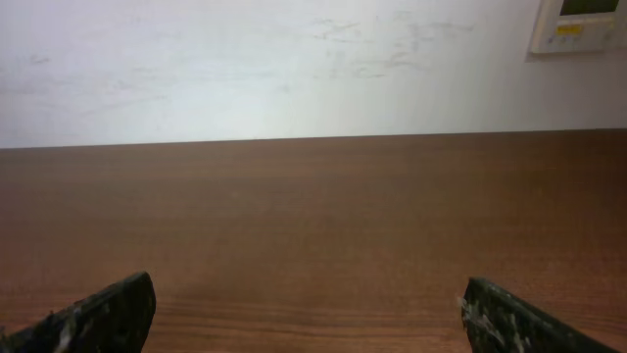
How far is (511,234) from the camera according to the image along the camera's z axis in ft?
1.173

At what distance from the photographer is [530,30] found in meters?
0.517

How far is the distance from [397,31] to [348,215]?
33.0cm

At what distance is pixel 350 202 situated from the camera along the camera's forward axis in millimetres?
432

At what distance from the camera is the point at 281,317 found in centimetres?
28.5

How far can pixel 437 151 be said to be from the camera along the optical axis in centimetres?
54.9

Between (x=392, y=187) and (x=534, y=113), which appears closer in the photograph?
(x=392, y=187)

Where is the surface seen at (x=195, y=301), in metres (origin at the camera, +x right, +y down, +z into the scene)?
(-0.111, 0.121, 0.304)

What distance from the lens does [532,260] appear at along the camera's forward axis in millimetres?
323

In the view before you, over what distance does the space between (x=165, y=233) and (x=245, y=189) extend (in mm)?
127

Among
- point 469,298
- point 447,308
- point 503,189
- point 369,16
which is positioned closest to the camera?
point 469,298

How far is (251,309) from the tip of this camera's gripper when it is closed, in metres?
0.225

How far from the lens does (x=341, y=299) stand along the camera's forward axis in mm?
296

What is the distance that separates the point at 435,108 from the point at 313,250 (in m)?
0.389

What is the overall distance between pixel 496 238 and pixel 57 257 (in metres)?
0.508

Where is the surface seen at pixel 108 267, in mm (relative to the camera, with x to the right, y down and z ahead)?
(-226, 102, 351)

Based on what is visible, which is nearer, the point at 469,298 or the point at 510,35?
the point at 469,298

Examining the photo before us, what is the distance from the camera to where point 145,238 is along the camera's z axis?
0.392 meters

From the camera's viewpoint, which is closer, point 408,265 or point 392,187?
point 408,265

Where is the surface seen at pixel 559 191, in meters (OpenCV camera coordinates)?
(0.335, 0.022, 0.423)

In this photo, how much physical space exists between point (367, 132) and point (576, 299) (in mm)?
412

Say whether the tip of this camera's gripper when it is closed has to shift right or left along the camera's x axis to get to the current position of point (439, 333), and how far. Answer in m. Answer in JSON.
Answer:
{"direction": "right", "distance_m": 0.107}

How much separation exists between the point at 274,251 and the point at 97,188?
34.4 cm

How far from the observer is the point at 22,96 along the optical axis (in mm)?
622

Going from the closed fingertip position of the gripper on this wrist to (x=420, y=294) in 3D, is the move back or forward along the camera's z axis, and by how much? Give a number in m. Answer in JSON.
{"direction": "forward", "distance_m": 0.201}

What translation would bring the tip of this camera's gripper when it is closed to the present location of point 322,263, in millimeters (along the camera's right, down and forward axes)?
(13, 58, 244)

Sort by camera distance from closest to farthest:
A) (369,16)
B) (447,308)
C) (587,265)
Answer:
(447,308)
(587,265)
(369,16)
